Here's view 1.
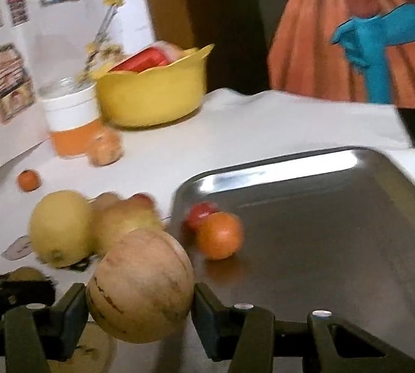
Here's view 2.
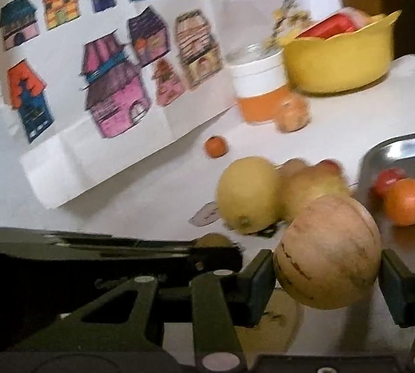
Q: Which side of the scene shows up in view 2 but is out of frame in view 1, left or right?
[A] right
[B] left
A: B
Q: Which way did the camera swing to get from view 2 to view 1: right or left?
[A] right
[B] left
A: A
